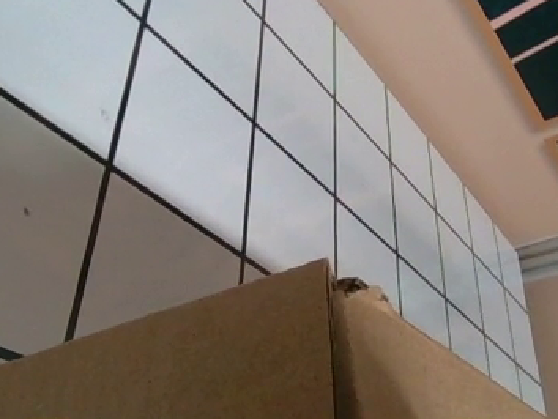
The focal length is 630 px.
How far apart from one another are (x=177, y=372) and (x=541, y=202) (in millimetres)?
817

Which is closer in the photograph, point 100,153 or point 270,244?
point 100,153

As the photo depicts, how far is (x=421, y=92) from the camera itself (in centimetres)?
67.6

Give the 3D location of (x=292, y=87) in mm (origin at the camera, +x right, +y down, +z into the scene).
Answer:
(9, -91, 471)

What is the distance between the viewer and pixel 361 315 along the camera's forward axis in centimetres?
11.4

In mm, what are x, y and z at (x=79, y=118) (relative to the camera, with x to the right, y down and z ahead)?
(-91, -41, 279)

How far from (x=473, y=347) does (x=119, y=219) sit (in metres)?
0.459

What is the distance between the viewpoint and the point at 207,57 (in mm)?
385

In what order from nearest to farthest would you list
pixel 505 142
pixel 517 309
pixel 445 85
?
pixel 445 85
pixel 505 142
pixel 517 309

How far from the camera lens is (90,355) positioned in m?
0.135

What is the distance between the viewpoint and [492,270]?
776 mm

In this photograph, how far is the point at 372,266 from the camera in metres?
0.492

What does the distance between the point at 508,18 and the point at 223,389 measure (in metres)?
0.578

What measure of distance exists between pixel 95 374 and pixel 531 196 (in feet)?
2.605

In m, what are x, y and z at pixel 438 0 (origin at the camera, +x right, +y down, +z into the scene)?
(0.146, -0.191, 0.582)

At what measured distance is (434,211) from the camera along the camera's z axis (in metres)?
0.654

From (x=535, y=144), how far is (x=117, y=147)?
591mm

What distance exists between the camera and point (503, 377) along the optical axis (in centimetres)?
68.2

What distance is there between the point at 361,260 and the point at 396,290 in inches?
2.25

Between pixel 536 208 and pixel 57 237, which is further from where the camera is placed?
pixel 536 208

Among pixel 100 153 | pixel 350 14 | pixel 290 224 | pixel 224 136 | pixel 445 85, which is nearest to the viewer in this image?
pixel 100 153

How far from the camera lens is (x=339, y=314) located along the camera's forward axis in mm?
107

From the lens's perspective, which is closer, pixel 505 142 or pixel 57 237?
pixel 57 237
